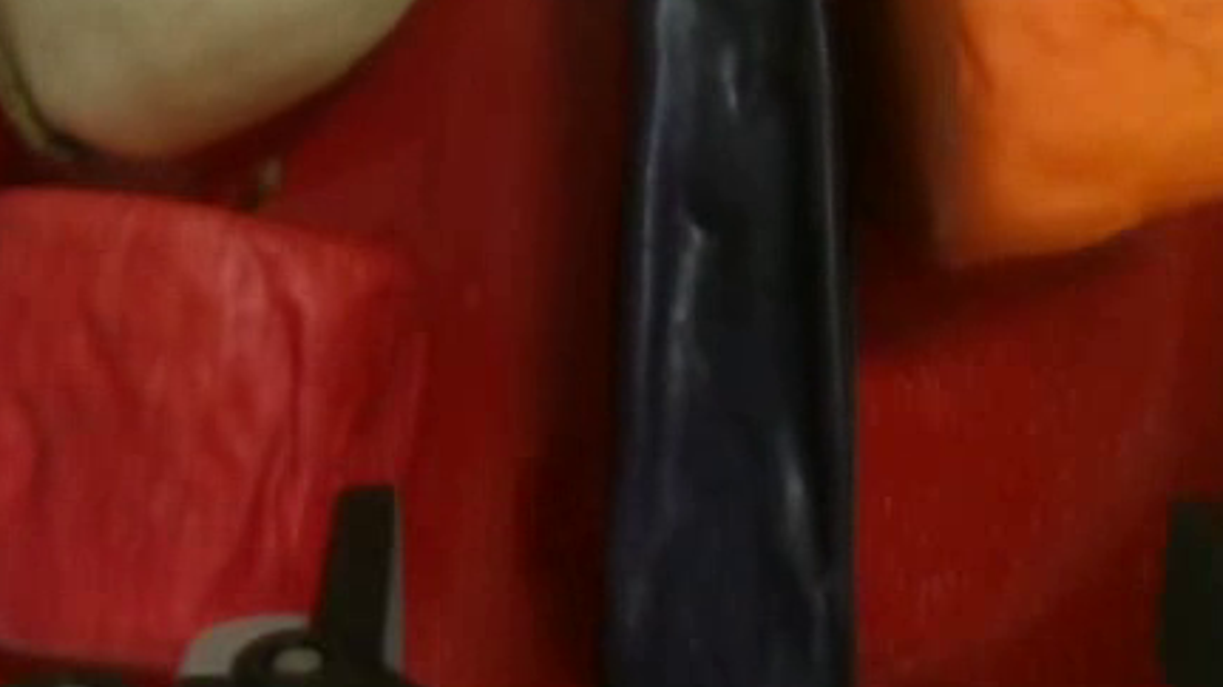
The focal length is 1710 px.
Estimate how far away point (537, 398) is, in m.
0.273
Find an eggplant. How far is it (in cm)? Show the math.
Location: (727, 640)
Opposite edges: (628, 178), (838, 178)
Size in pixels = 838 - 628 = 210 px
Real size ≈ 2.8 cm
Depth = focal length × real size / size in pixels = 1710 × 2.8 / 210 = 22.8 cm
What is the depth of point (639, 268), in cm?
23.4
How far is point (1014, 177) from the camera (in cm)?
21.5
